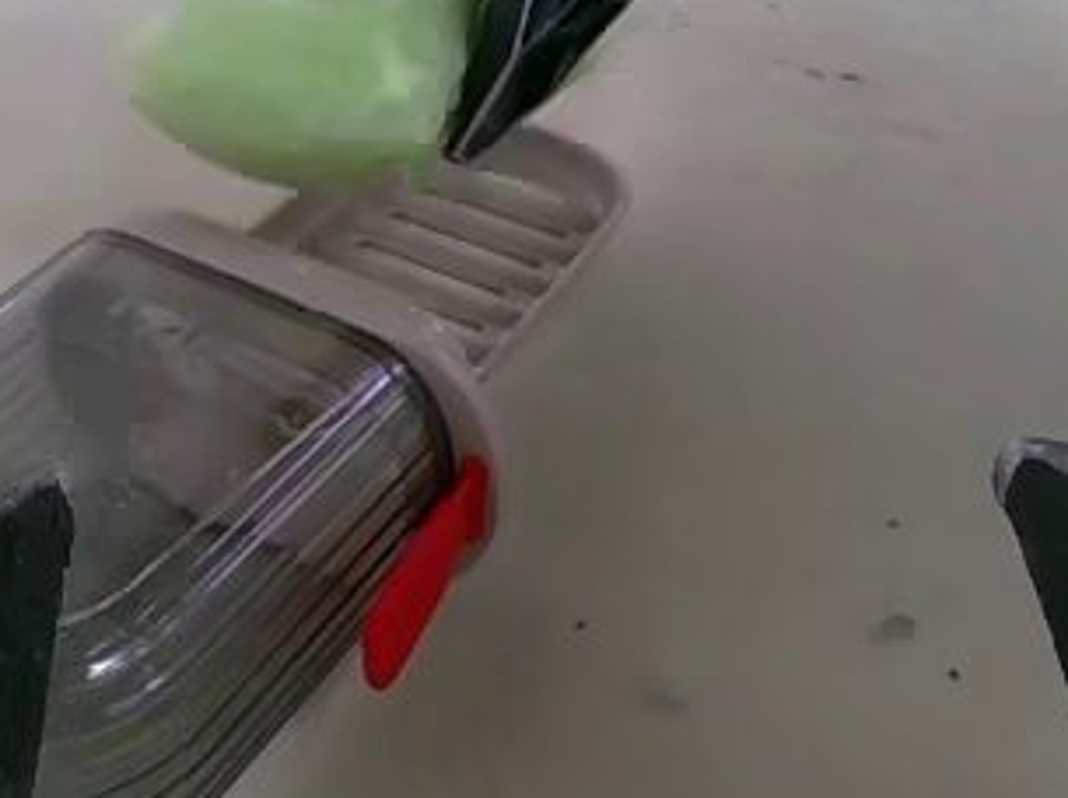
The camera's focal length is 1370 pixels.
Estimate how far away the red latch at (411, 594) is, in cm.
17.6
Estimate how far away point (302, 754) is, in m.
0.169
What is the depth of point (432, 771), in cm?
16.7
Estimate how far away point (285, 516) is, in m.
0.161
